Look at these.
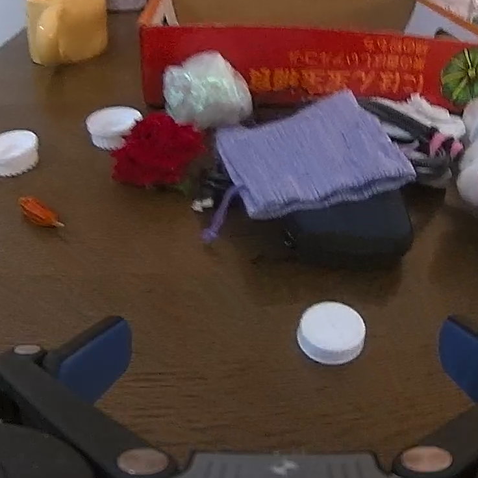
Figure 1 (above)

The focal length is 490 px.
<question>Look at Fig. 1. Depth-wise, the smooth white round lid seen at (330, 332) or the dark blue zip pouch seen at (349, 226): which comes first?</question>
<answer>the smooth white round lid</answer>
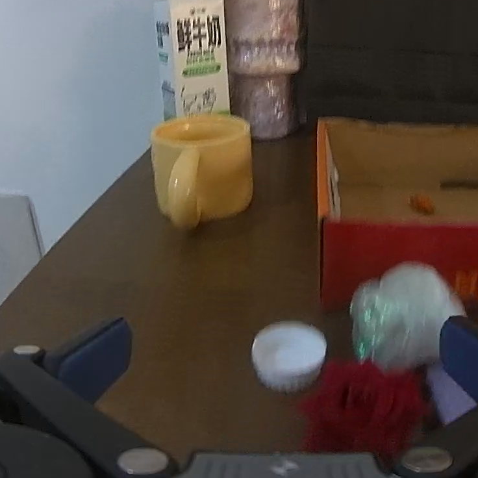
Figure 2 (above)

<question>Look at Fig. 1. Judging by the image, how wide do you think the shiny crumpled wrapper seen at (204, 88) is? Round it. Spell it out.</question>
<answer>six centimetres</answer>
